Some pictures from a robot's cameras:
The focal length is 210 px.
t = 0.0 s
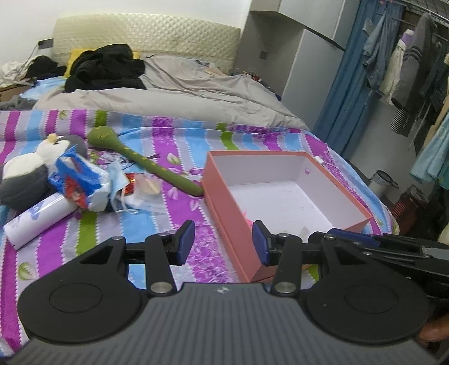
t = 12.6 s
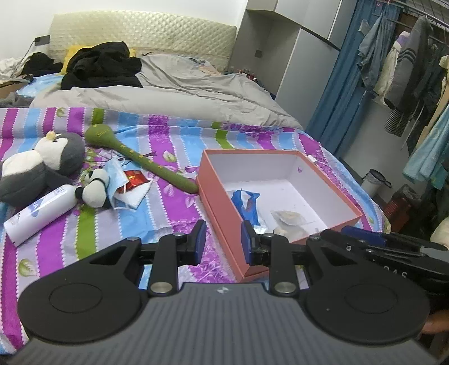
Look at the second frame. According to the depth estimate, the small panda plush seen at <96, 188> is sixteen inches from the camera.
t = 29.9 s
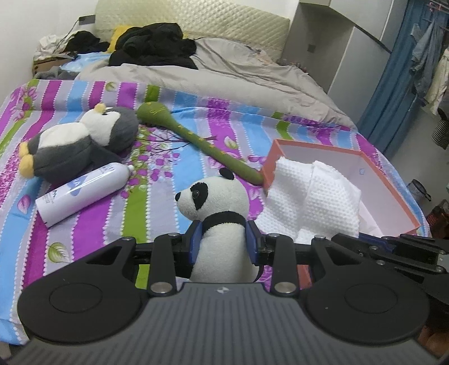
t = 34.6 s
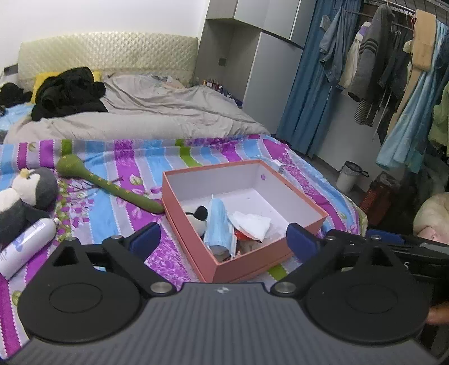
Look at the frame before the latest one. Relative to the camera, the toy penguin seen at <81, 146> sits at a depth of fourteen inches.
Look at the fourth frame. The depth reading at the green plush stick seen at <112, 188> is twenty-two inches.
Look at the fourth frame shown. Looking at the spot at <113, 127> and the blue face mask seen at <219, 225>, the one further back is the spot at <113, 127>.
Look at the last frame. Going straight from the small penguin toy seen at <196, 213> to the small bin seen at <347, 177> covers seventy-nine inches.
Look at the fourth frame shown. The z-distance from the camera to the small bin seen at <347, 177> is seventy-six inches.
